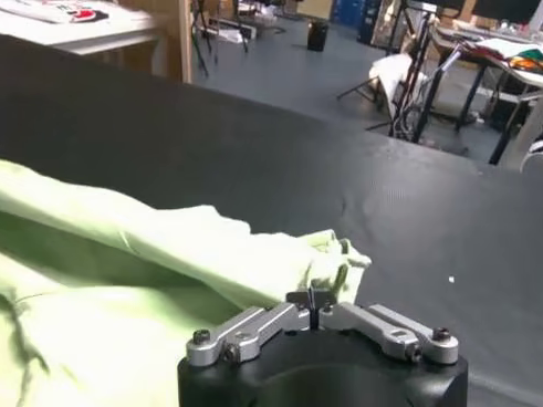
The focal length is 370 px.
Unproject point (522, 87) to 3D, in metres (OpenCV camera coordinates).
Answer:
(2.296, -1.056, 3.189)

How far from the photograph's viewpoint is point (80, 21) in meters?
0.96

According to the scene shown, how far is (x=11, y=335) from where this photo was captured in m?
0.23

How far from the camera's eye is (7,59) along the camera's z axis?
669mm

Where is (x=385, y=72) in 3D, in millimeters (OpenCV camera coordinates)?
(940, -1077, 2954)

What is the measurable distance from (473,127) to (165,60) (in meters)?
2.88

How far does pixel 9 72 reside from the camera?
0.62m

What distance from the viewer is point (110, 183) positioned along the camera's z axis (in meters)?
0.40

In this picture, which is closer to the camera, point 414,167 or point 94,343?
point 94,343

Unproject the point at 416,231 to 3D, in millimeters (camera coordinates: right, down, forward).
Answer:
(161, 31, 393)

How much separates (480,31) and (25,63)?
2959mm

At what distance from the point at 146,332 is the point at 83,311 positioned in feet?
0.14

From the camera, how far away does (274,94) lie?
324.5 cm

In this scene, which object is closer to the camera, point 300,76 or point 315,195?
point 315,195

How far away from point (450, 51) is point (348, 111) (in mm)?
1273

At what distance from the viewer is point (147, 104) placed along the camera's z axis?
1.912 feet

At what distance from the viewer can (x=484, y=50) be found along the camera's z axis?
1.58m

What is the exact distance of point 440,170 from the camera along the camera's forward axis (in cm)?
52.4

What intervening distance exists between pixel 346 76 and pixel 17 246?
420.0 cm

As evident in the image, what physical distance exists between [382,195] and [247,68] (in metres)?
3.67

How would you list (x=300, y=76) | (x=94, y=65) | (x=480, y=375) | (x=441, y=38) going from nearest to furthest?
(x=480, y=375), (x=94, y=65), (x=441, y=38), (x=300, y=76)

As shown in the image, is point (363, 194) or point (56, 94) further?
point (56, 94)

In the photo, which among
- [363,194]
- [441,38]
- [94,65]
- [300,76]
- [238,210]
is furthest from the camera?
[300,76]
